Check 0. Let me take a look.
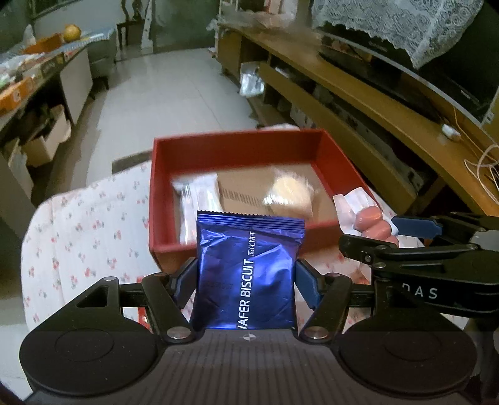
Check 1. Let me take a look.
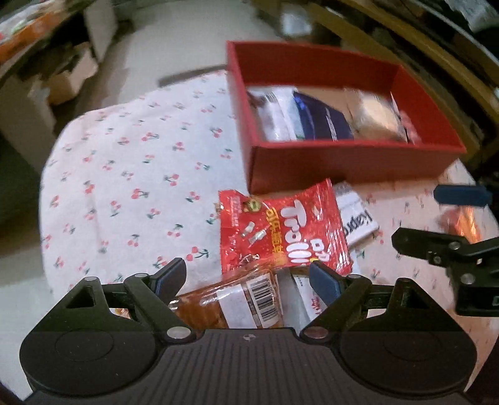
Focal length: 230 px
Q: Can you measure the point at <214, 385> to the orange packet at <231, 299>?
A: Roughly 4.3 inches in a straight line.
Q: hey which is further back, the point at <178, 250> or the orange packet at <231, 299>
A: It's the point at <178, 250>.
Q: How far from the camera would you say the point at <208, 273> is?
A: The camera is 7.2 inches from the point at <208, 273>.
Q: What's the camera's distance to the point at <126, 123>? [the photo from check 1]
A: 9.7 inches.
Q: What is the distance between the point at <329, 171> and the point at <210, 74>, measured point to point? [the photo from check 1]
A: About 9.4 inches.
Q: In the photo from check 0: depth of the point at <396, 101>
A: It's about 18.0 inches away.
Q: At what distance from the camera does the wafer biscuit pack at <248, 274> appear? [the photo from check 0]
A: About 5.6 inches.
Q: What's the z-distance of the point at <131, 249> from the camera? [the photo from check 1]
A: It's roughly 7.4 inches from the lens.
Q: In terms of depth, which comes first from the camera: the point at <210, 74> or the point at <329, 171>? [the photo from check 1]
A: Looks like the point at <329, 171>.
